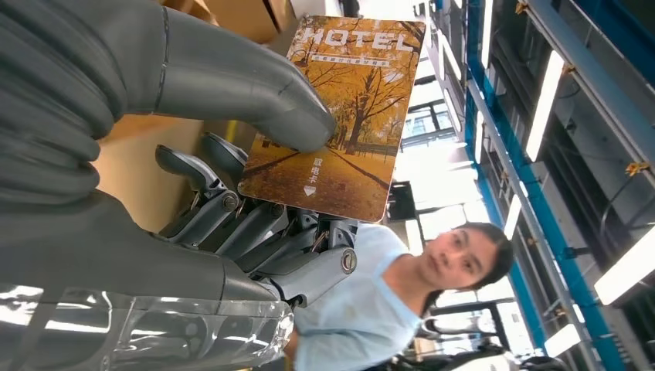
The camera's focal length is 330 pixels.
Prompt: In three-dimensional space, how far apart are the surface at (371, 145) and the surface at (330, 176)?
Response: about 20 millimeters

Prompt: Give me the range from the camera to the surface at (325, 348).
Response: about 825 millimeters

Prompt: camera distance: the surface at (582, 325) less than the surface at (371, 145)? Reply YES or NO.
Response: NO

